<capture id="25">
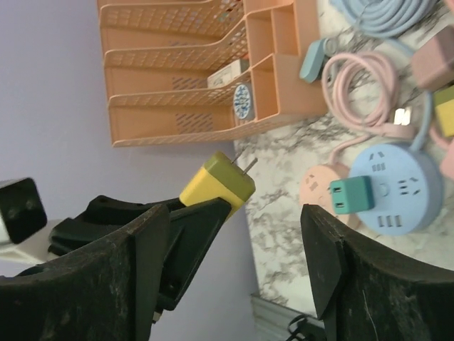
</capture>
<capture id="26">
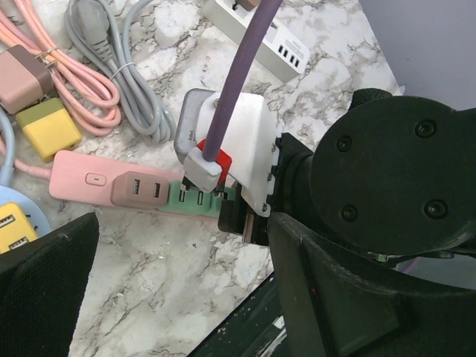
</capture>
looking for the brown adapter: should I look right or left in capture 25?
right
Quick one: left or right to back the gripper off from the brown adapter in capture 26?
right
